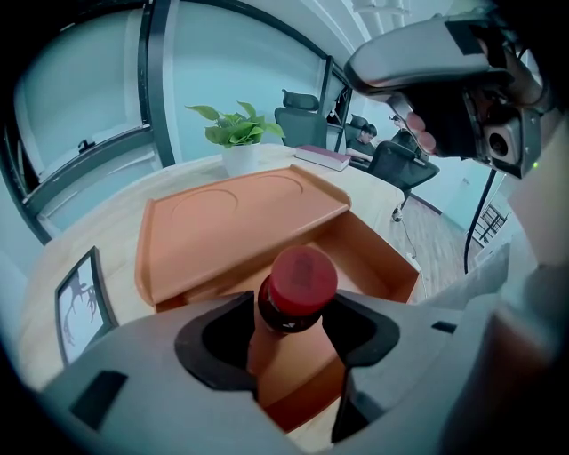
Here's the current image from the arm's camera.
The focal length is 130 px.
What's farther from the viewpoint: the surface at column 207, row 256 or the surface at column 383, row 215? surface at column 383, row 215
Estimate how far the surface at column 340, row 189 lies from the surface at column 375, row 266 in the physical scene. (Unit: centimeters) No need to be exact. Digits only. 12
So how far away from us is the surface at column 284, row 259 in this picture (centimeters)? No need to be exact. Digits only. 8
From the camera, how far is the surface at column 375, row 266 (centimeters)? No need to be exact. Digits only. 16
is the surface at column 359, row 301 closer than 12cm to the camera Yes.
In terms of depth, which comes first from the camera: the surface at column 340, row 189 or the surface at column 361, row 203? surface at column 340, row 189
